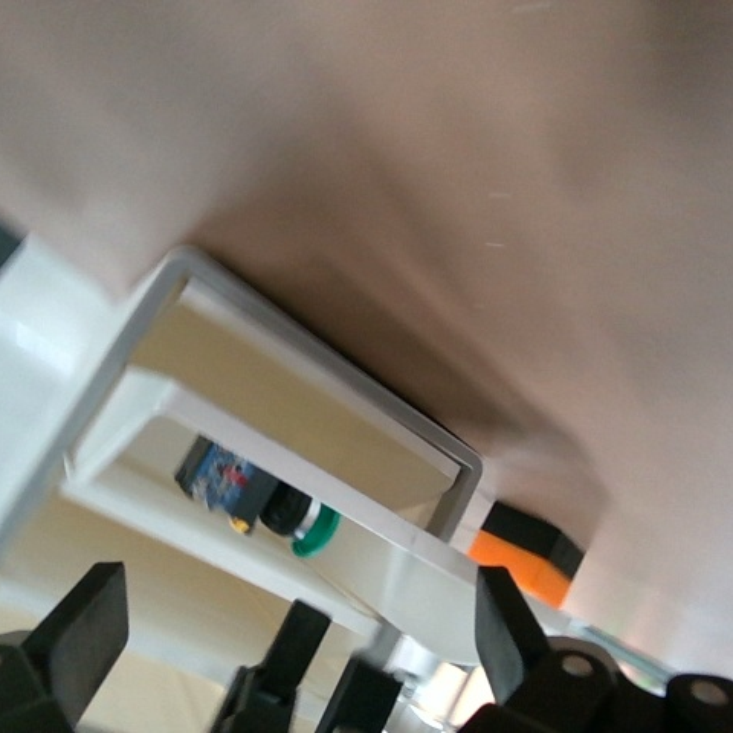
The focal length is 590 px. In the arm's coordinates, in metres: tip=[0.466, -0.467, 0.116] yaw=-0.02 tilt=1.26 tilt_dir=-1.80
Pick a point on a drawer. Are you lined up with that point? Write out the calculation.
Drawer: pixel (367, 510)
Spot straight below the gripper: (506, 255)
Error right in the image ≈ 0.005 m, after correcting for the viewing angle (in raw pixels, the point is left of the landing spot)
Error up in the image ≈ -0.140 m
Image right, in the arm's axes = (cos(yaw), sin(yaw)) = (cos(-0.02), sin(-0.02)) = (1.000, -0.020)
Image up, in the arm's axes = (-sin(yaw), cos(yaw)) = (0.020, 1.000)
Move = error right × image right + error up × image up = 0.005 × (1.000, -0.020) + (-0.140) × (0.020, 1.000) = (0.002, -0.140) m
Goal = tip + move = (0.466, -0.467) + (0.002, -0.140) = (0.468, -0.607) m
Distance to move = √(0.002² + (-0.140)²) = 0.140 m
Lined up (within 0.02 m)? 0.140 ≥ 0.02, so no
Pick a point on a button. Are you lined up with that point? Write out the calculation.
Button: pixel (303, 527)
Spot straight below the gripper: (506, 255)
Error right in the image ≈ -0.024 m
Error up in the image ≈ -0.212 m
Image right, in the arm's axes = (cos(yaw), sin(yaw)) = (cos(-0.02), sin(-0.02)) = (1.000, -0.020)
Image up, in the arm's axes = (-sin(yaw), cos(yaw)) = (0.020, 1.000)
Move = error right × image right + error up × image up = -0.024 × (1.000, -0.020) + (-0.212) × (0.020, 1.000) = (-0.028, -0.212) m
Goal = tip + move = (0.466, -0.467) + (-0.028, -0.212) = (0.438, -0.679) m
Distance to move = √((-0.028)² + (-0.212)²) = 0.214 m
Lined up (within 0.02 m)? 0.214 ≥ 0.02, so no
